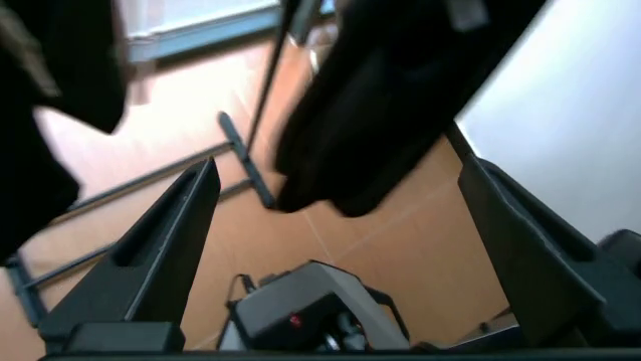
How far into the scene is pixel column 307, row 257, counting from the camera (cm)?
roughly 118.2 centimetres
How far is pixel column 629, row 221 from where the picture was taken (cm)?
roughly 104.5 centimetres
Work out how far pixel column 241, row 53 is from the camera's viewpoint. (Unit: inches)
roughly 52.6 inches
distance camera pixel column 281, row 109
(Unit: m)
roughly 1.330 metres
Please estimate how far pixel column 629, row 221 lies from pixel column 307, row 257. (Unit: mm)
roughly 1057 millimetres
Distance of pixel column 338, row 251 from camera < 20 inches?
no
